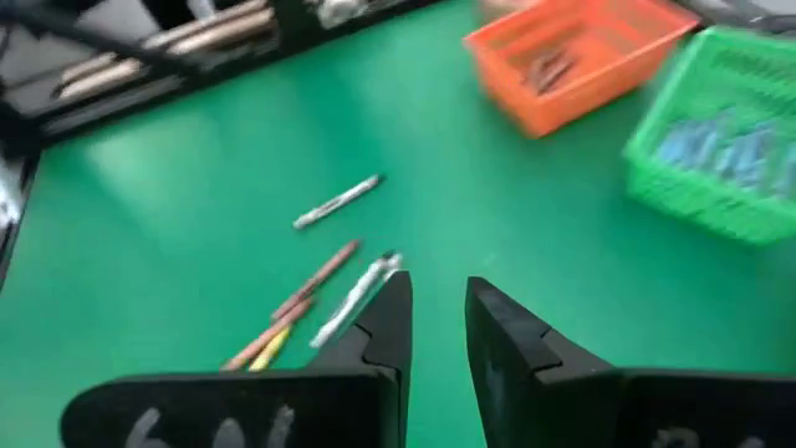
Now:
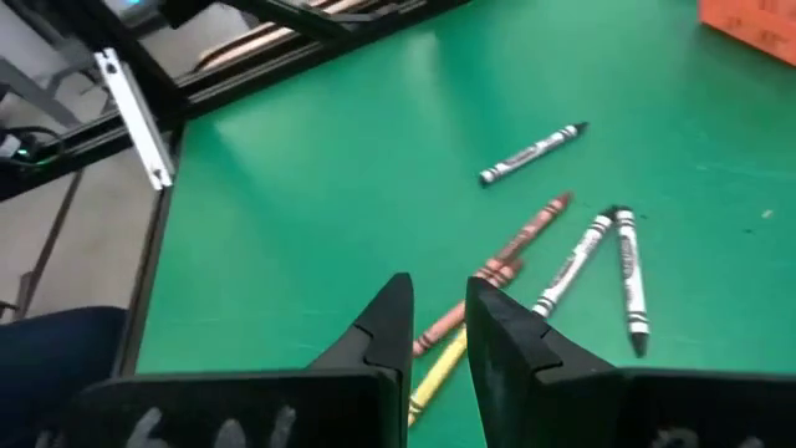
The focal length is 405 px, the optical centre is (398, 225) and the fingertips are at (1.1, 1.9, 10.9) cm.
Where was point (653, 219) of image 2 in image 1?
[416, 264]
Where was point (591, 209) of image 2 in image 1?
[375, 253]
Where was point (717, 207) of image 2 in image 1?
[459, 254]
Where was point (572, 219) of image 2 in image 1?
[359, 261]
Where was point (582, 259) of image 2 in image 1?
[357, 297]
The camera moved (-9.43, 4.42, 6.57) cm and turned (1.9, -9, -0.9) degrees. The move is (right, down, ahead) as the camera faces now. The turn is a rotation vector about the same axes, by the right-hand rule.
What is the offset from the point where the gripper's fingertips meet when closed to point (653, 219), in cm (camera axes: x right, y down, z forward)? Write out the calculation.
In image 1: (416, 264)
Lens distortion: small
Corrected for the turn = (416, 264) rotated by (-1.9, 9, 0.9) degrees = (480, 279)
Parallax in x = 480 - 653 = -173 px
Pixels from centre = 480 - 398 = 82 px
Depth = (focal length * move right - pixels from centre * move ahead) / parallax = (405 * (-9.43) - 82 * 6.57) / (-173) = (-3819.15 - 538.74) / (-173) = -4357.89 / (-173) = 25.2 cm
Right of the camera ≈ 16.1 cm
Down from the camera ≈ -0.4 cm
Offset = (right, down, depth) - fingertips = (16.1, -0.4, 25.2) - (1.1, 1.9, 10.9) = (15.0, -2.3, 14.3) cm
Between the fingers? no
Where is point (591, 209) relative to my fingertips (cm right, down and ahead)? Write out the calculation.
In image 1: (375, 253)
Lens distortion: small
Corrected for the turn = (375, 253) rotated by (-1.9, 9, 0.9) degrees = (438, 267)
Parallax in x = 438 - 591 = -153 px
Pixels from centre = 438 - 398 = 40 px
Depth = (focal length * move right - pixels from centre * move ahead) / parallax = (405 * (-9.43) - 40 * 6.57) / (-153) = (-3819.15 - 262.8) / (-153) = -4081.95 / (-153) = 26.7 cm
Right of the camera = (x - centre x) * depth / focal length = (591 - 398) * 26.7 / 405 = 12.7 cm
Down from the camera = (y - centre y) * depth / focal length = (209 - 225) * 26.7 / 405 = -1.1 cm
Offset = (right, down, depth) - fingertips = (12.7, -1.1, 26.7) - (1.1, 1.9, 10.9) = (11.6, -3.0, 15.8) cm
Between the fingers? no
